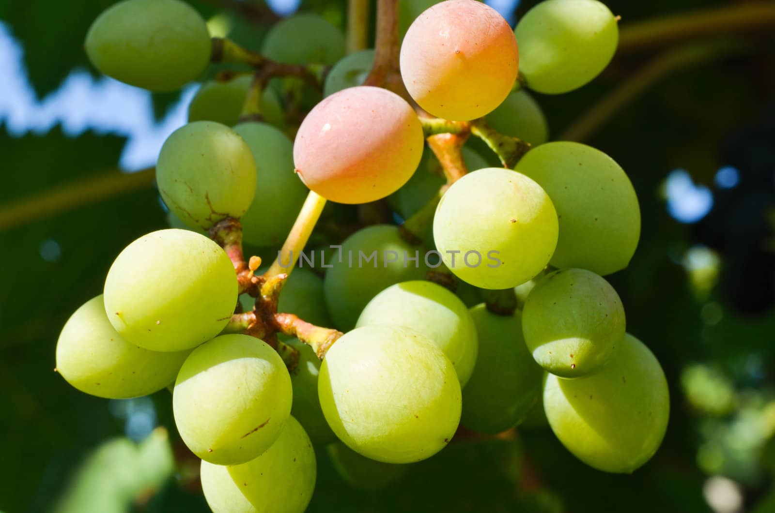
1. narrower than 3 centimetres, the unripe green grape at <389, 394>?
Yes
